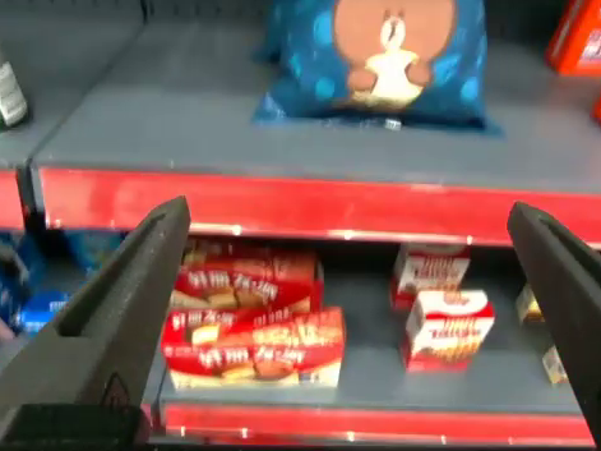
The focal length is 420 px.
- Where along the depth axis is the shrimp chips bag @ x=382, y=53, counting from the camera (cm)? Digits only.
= 31.2
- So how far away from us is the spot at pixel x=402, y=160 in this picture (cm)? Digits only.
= 32.7
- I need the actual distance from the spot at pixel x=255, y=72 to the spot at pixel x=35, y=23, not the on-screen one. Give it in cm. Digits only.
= 26.6
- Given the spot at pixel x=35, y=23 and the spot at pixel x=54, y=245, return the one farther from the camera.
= spot at pixel x=54, y=245
